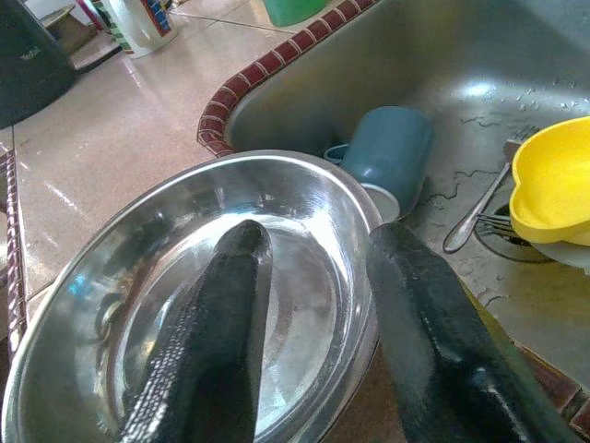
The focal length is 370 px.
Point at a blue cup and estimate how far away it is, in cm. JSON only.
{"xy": [385, 157], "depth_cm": 33.2}
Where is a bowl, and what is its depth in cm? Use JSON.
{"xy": [549, 208], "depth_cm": 29.5}
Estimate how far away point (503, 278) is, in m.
0.299
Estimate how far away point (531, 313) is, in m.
0.275
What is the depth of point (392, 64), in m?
0.400
